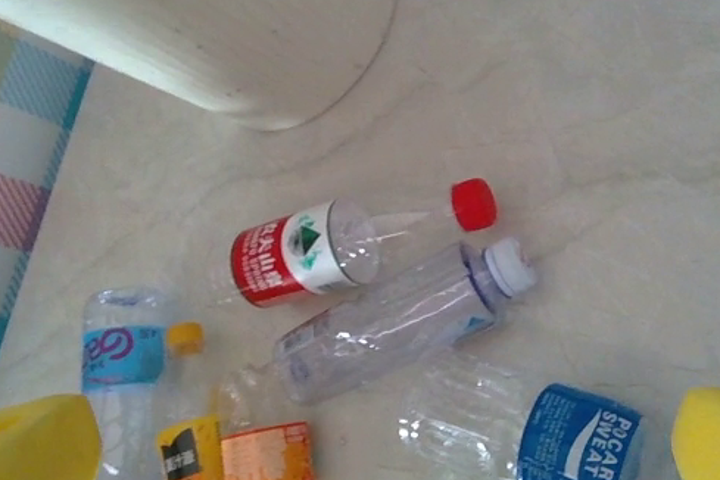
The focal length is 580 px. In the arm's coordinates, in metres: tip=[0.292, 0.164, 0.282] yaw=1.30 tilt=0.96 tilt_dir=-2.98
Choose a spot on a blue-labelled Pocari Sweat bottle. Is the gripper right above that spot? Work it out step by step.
Blue-labelled Pocari Sweat bottle: at (580, 452)
Spot straight below the gripper: (622, 427)
Gap right in the image ≈ -0.018 m
Gap up in the image ≈ -0.010 m
Image right, in the arm's axes = (cos(yaw), sin(yaw)) = (cos(1.30), sin(1.30)) = (0.267, 0.964)
Image up, in the arm's axes = (-sin(yaw), cos(yaw)) = (-0.964, 0.267)
Move = gap right × image right + gap up × image up = -0.018 × (0.267, 0.964) + (-0.010) × (-0.964, 0.267) = (0.005, -0.020) m
New position = tip + move = (0.292, 0.164) + (0.005, -0.020) = (0.297, 0.144) m
Distance to move = √(0.005² + (-0.020)²) = 0.021 m
Lined up (within 0.02 m)? 0.021 ≥ 0.02, so no
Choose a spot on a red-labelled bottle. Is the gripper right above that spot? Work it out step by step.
Red-labelled bottle: at (286, 258)
Spot straight below the gripper: (622, 427)
Gap right in the image ≈ -0.199 m
Gap up in the image ≈ 0.113 m
Image right, in the arm's axes = (cos(yaw), sin(yaw)) = (cos(1.30), sin(1.30)) = (0.267, 0.964)
Image up, in the arm's axes = (-sin(yaw), cos(yaw)) = (-0.964, 0.267)
Move = gap right × image right + gap up × image up = -0.199 × (0.267, 0.964) + 0.113 × (-0.964, 0.267) = (-0.162, -0.162) m
New position = tip + move = (0.292, 0.164) + (-0.162, -0.162) = (0.130, 0.002) m
Distance to move = √((-0.162)² + (-0.162)²) = 0.229 m
Lined up (within 0.02 m)? 0.229 ≥ 0.02, so no
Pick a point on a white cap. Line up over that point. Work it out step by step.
White cap: at (510, 267)
Spot straight below the gripper: (622, 427)
Gap right in the image ≈ -0.049 m
Gap up in the image ≈ 0.088 m
Image right, in the arm's axes = (cos(yaw), sin(yaw)) = (cos(1.30), sin(1.30)) = (0.267, 0.964)
Image up, in the arm's axes = (-sin(yaw), cos(yaw)) = (-0.964, 0.267)
Move = gap right × image right + gap up × image up = -0.049 × (0.267, 0.964) + 0.088 × (-0.964, 0.267) = (-0.098, -0.024) m
New position = tip + move = (0.292, 0.164) + (-0.098, -0.024) = (0.194, 0.140) m
Distance to move = √((-0.098)² + (-0.024)²) = 0.101 m
Lined up before moving (within 0.02 m)? 0.101 ≥ 0.02, so no
